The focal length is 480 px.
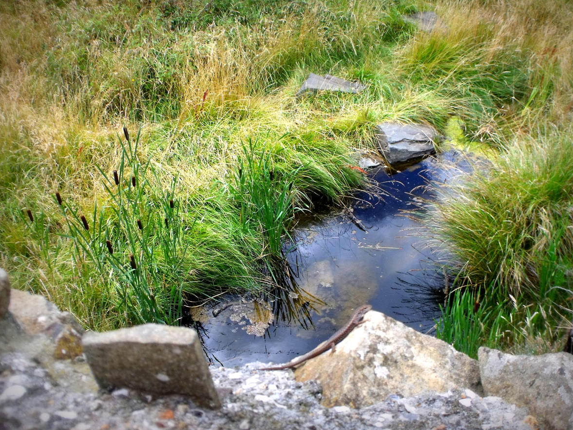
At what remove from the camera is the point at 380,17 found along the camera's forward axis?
561 centimetres

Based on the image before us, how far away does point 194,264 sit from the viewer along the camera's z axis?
10.5ft

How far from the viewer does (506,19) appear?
5.10 meters

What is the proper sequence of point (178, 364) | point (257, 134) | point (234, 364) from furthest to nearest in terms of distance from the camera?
point (257, 134), point (234, 364), point (178, 364)

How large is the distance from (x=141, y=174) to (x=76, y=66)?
6.80ft

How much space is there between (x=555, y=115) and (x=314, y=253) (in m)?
2.46

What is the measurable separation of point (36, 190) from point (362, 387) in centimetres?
275

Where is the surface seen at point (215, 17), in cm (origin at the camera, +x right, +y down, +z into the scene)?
(-82, -231, 553)

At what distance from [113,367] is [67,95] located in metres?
3.72

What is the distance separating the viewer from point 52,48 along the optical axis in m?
4.79

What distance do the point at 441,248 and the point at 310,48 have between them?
3.02 m

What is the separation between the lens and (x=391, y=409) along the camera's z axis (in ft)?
5.74

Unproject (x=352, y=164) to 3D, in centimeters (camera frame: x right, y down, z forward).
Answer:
(59, -45, 423)

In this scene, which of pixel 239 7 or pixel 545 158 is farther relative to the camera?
pixel 239 7

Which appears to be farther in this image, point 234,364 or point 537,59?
point 537,59

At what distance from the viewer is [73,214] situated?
239cm

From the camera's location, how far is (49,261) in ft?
9.00

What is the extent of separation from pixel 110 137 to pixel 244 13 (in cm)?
245

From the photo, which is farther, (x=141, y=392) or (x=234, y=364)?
(x=234, y=364)

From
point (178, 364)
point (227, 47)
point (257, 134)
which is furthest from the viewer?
point (227, 47)

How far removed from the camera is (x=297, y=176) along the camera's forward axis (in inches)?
157

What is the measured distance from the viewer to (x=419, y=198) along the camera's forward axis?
12.6 feet

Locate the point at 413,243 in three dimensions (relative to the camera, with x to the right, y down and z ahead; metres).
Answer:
(0.95, 0.21, 3.58)
